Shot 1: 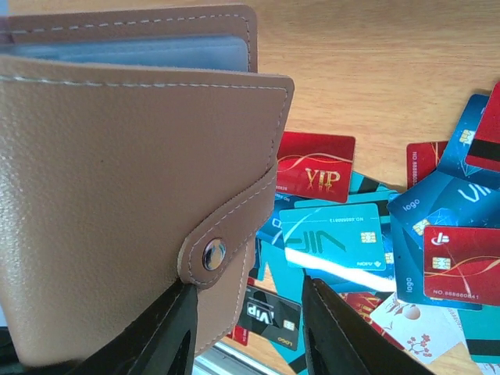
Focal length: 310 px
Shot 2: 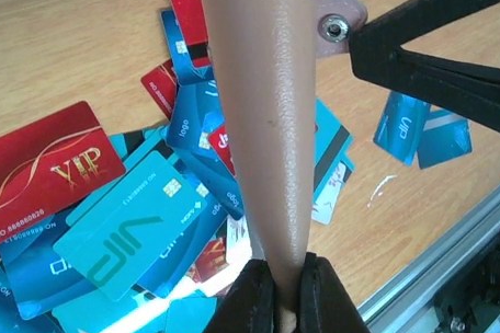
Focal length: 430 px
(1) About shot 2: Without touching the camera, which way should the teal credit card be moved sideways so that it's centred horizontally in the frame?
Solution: right
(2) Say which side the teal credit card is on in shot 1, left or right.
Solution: right
